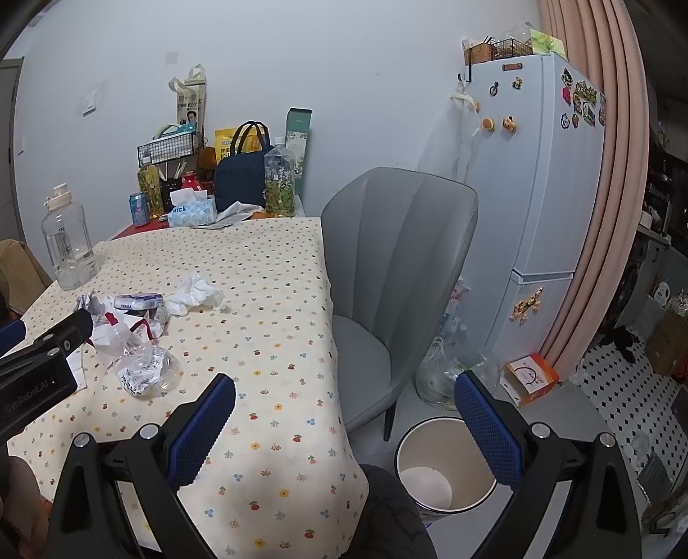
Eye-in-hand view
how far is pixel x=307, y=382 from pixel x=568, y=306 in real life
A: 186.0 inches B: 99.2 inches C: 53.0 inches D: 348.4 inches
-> C
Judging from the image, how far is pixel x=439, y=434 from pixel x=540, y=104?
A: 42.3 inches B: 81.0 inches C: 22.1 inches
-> A
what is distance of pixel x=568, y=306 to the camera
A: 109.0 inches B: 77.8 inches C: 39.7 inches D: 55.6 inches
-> C
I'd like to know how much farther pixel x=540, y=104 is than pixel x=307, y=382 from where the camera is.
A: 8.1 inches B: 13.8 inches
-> B
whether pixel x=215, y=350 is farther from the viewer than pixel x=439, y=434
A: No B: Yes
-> A
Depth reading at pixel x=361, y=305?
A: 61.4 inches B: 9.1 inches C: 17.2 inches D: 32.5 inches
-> D
